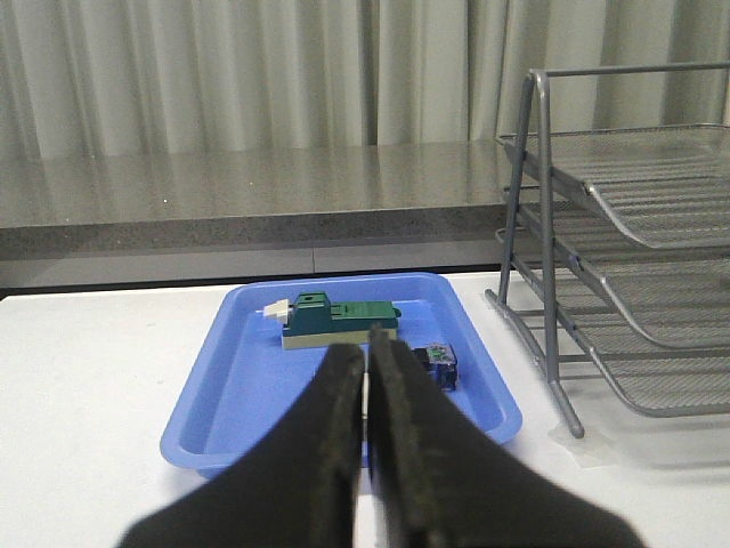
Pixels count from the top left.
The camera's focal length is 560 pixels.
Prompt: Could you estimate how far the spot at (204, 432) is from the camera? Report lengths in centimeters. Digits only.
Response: 44.6

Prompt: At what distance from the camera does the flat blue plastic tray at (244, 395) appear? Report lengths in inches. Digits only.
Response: 19.8

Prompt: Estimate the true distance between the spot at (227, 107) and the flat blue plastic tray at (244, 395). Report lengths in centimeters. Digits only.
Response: 95.9

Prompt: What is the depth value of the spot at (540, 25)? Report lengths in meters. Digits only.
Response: 1.300

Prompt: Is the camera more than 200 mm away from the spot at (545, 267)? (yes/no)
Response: Yes.

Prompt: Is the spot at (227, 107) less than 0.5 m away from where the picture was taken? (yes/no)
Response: No.

